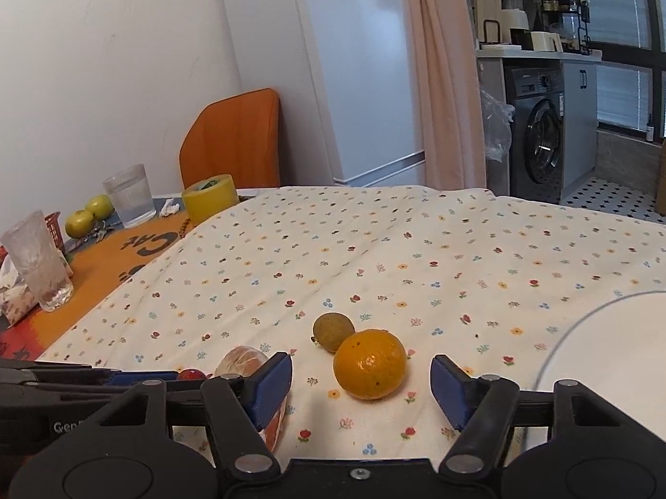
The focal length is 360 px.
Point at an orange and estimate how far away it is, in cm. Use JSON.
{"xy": [369, 361], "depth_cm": 18.5}
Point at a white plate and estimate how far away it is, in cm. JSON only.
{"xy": [656, 352], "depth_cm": 15.2}
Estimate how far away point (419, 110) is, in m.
1.046
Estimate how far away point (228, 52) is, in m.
1.082
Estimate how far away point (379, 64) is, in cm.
89.9
